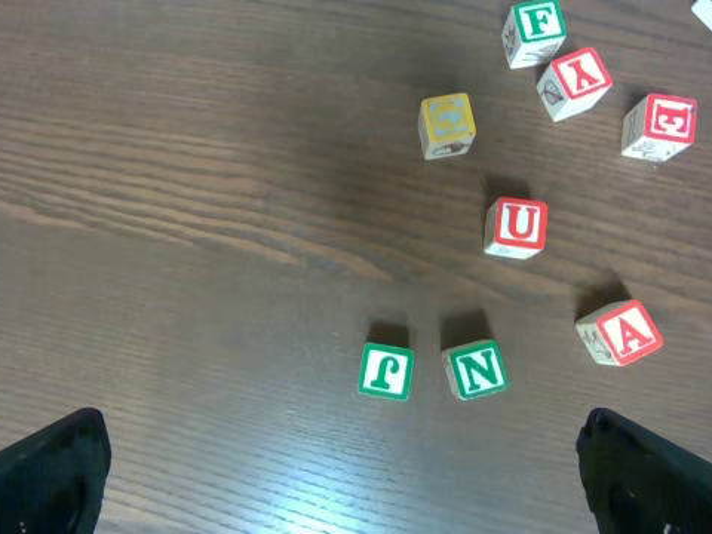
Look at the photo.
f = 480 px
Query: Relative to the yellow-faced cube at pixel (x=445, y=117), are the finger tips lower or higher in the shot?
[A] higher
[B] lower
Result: B
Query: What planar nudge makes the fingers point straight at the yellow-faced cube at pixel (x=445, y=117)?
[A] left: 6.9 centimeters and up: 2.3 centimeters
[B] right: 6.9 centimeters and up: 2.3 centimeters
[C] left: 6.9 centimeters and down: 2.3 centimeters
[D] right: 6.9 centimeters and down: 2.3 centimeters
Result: B
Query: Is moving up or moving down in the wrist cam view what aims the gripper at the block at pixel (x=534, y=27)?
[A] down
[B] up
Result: B
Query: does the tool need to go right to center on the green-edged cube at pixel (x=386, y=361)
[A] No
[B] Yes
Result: B
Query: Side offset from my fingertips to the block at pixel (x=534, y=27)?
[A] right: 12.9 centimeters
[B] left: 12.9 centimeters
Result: A
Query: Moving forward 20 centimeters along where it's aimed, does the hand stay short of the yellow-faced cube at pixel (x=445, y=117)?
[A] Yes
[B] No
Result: A
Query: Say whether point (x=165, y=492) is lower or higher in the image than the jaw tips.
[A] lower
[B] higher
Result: A
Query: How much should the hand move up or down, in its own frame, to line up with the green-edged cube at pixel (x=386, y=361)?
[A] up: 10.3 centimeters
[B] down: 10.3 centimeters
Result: B
